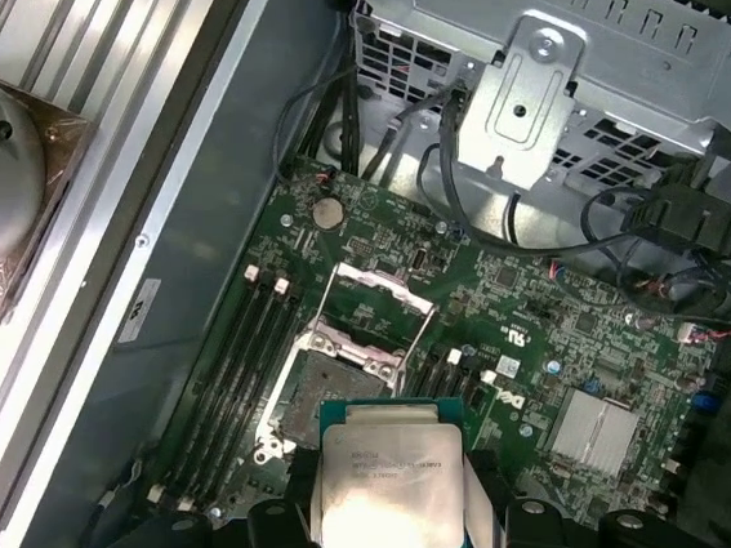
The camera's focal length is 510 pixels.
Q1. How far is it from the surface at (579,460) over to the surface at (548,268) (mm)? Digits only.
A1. 121

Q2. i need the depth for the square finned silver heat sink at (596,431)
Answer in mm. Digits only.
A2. 316

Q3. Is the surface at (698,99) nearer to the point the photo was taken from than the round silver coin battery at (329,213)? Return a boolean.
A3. True

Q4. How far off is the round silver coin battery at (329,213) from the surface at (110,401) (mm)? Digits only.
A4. 165

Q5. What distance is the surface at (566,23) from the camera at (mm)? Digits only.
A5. 256

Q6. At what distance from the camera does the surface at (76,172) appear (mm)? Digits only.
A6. 362

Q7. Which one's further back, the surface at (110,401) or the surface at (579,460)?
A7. surface at (579,460)

